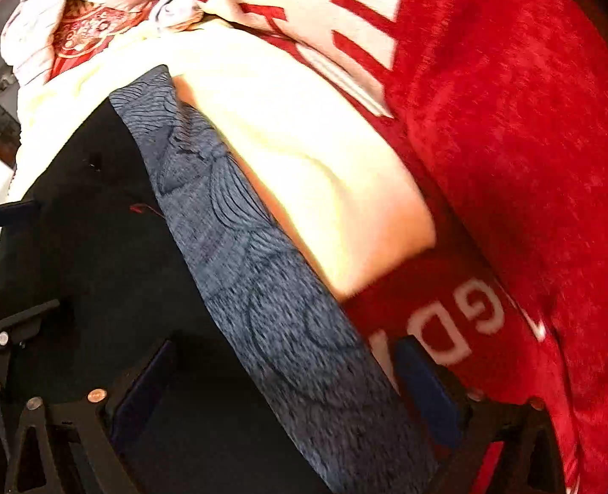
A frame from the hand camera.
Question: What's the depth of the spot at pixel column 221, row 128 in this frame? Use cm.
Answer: I'd say 16.4 centimetres.

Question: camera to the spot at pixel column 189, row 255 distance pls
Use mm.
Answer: 126 millimetres or so.

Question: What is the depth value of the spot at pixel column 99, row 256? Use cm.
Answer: That's 12.7 centimetres.

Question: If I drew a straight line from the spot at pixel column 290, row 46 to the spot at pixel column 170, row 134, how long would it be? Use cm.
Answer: It comes to 15.8 centimetres.

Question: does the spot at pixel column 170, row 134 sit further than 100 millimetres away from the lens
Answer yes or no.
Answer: Yes.

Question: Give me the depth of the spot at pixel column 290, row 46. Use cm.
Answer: It's 20.9 centimetres away.

